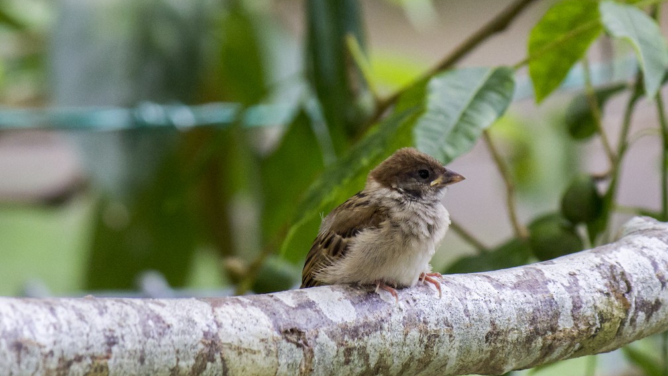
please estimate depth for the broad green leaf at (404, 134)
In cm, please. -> The broad green leaf at (404, 134) sits about 68.6 centimetres away.
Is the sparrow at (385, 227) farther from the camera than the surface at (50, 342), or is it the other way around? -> It would be the sparrow at (385, 227).
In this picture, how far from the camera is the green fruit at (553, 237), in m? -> Maybe 0.715 metres.
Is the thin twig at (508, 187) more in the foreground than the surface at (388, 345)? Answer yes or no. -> no
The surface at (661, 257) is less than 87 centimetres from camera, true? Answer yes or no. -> yes
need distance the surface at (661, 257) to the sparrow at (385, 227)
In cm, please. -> It's about 15.9 centimetres.
